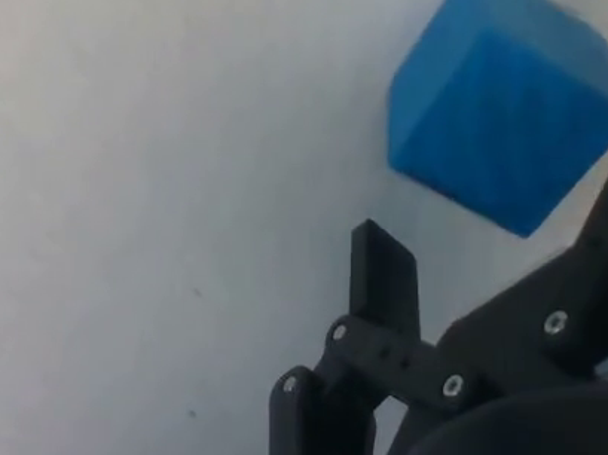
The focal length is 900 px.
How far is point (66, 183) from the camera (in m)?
0.315
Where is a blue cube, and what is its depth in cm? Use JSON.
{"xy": [506, 118], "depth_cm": 23.9}
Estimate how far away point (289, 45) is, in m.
0.282
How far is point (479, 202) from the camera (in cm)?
25.5
